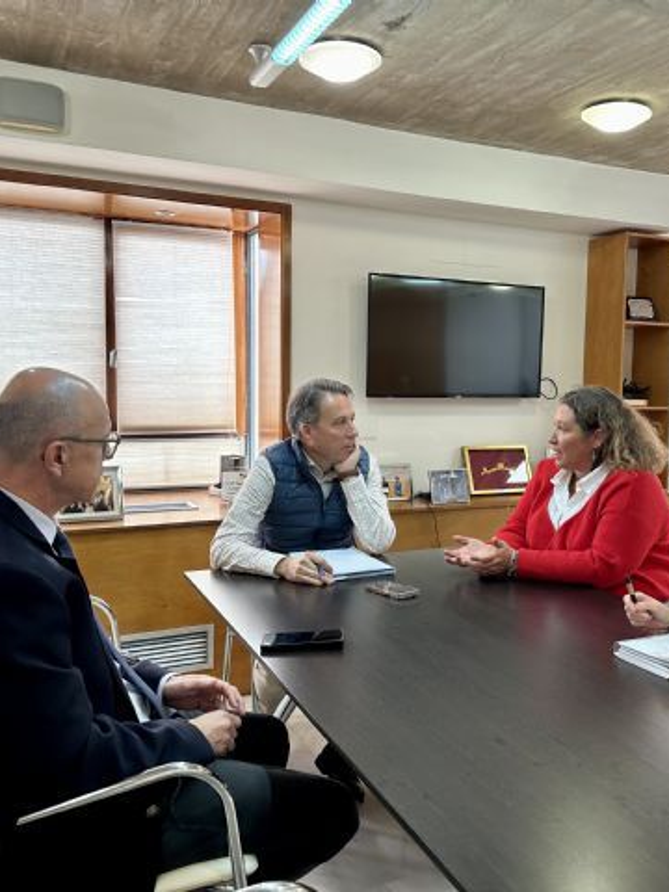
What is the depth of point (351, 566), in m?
2.578
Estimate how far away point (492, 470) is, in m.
4.625
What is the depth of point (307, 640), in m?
1.896
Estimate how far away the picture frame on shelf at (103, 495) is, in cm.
360.5
